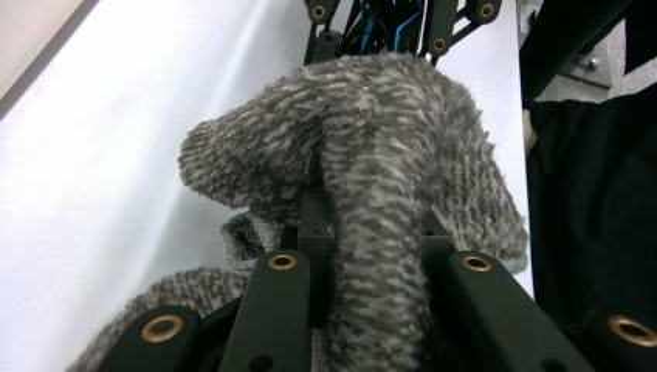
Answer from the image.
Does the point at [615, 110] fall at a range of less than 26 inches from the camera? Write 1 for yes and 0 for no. 1
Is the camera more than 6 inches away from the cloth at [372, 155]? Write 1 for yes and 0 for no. 0
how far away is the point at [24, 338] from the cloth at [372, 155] Roughly 6.4 inches
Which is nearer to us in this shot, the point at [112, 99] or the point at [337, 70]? The point at [337, 70]
